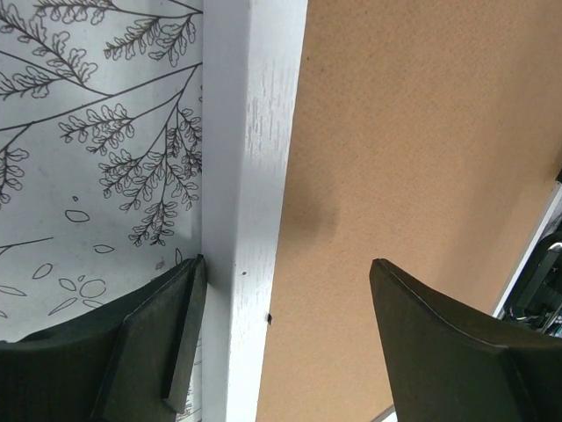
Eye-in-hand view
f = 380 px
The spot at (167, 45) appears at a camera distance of 0.108 meters.
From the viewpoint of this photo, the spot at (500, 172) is 0.260 meters away.
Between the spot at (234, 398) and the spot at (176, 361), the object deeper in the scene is the spot at (234, 398).
